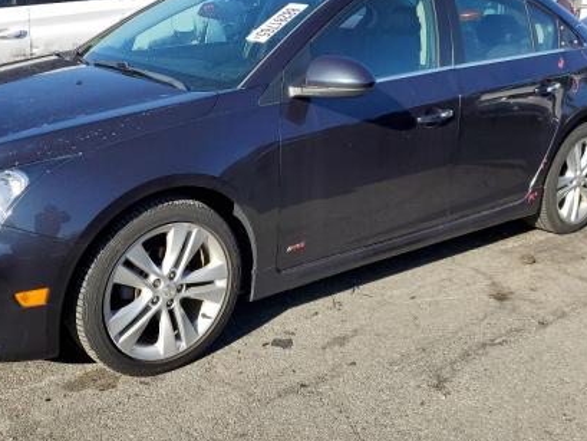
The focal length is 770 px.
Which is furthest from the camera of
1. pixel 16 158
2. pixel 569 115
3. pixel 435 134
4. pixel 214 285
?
pixel 569 115

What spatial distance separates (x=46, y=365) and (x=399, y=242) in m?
1.80

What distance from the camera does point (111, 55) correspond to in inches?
153

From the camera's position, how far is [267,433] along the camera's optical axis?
9.30 ft

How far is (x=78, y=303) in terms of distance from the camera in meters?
2.87

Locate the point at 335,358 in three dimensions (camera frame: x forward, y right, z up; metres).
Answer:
(3.38, 0.18, -0.59)

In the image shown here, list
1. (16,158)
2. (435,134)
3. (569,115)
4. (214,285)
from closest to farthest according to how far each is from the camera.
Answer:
(16,158)
(214,285)
(435,134)
(569,115)

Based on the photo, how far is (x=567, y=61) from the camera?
4.71m

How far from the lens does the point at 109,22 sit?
6.64 meters

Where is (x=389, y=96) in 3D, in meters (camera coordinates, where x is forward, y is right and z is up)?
(3.67, 0.46, 0.59)

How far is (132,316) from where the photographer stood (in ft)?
9.82

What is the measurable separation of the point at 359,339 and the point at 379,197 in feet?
2.22

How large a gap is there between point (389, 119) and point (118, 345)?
64.2 inches

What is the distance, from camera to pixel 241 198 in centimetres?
319

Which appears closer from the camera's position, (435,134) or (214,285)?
(214,285)

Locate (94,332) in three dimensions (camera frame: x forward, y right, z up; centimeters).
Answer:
(290, -76, -42)

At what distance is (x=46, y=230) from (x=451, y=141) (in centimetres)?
216

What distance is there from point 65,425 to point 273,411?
30.3 inches

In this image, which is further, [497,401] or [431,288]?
[431,288]

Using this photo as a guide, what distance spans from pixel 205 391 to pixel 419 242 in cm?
149

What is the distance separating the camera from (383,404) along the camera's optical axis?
307 centimetres

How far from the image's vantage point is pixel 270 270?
11.1 feet

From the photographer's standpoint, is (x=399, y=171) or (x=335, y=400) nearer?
(x=335, y=400)
